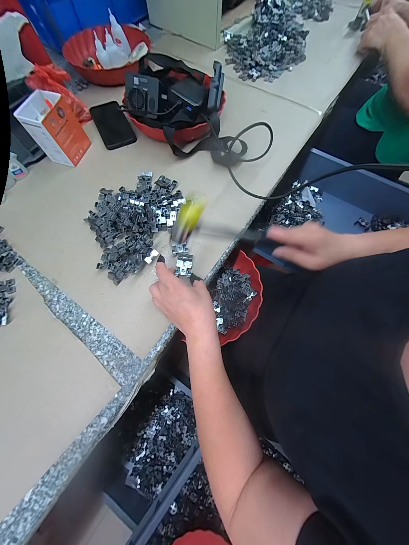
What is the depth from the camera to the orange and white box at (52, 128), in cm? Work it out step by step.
Edge pixels: (29, 96), (81, 159)
Physical size across the view ≈ 18.3 cm
Size in the image = sqrt((81 - 29)^2 + (159 - 96)^2) = 82 px
Focal length ≈ 190 px
Depth = focal length * physical size / size in the image = 190 * 18.3 / 82 = 42.4 cm
